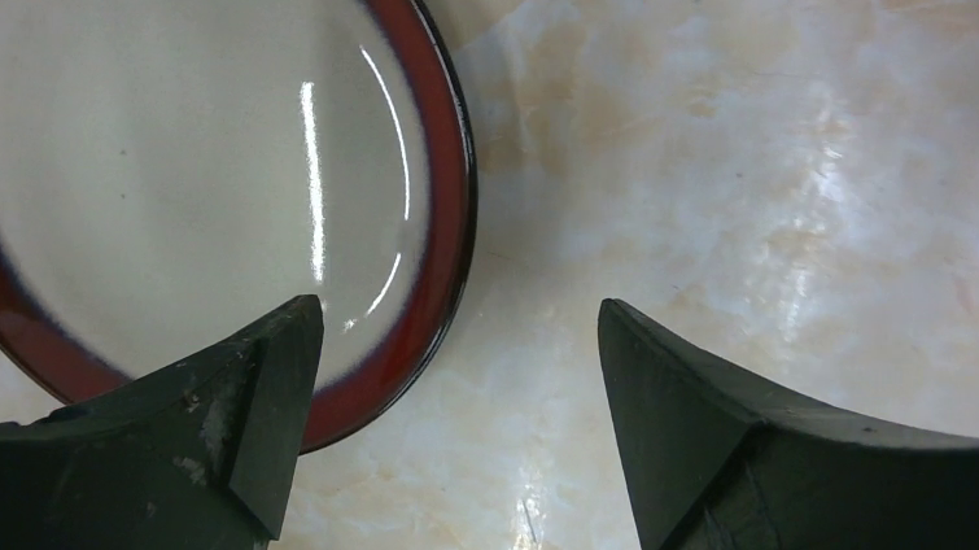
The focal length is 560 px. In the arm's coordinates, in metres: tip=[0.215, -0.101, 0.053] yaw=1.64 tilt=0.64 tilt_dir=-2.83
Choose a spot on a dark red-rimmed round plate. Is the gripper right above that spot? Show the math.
Dark red-rimmed round plate: at (188, 143)
Where the gripper would land: (468, 285)
Offset right in the image ≈ -0.101 m
Offset up in the image ≈ 0.040 m
Image right, in the arm's axes = (cos(yaw), sin(yaw)) = (cos(1.64), sin(1.64)) = (-0.069, 0.998)
Image up, in the arm's axes = (-sin(yaw), cos(yaw)) = (-0.998, -0.069)
Move = offset right × image right + offset up × image up = -0.101 × (-0.069, 0.998) + 0.040 × (-0.998, -0.069) = (-0.033, -0.104) m
Goal = tip + move = (0.215, -0.101) + (-0.033, -0.104) = (0.182, -0.205) m
Length of the move = √((-0.033)² + (-0.104)²) = 0.109 m
Lined up (within 0.02 m)? 0.109 ≥ 0.02, so no
